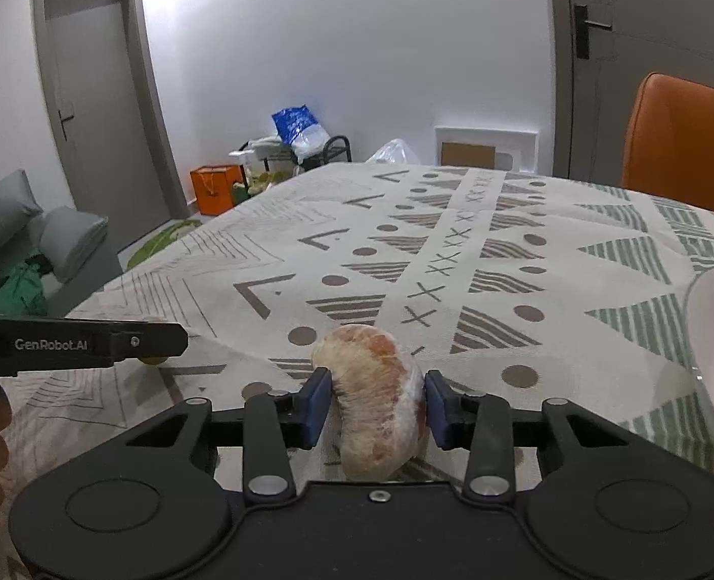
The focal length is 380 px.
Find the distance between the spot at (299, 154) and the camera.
1.73 m

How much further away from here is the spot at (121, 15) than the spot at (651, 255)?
1.41 m

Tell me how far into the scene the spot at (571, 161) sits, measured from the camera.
1.32 m

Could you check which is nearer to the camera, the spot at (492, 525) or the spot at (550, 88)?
the spot at (492, 525)

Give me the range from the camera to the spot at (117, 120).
1.95 m

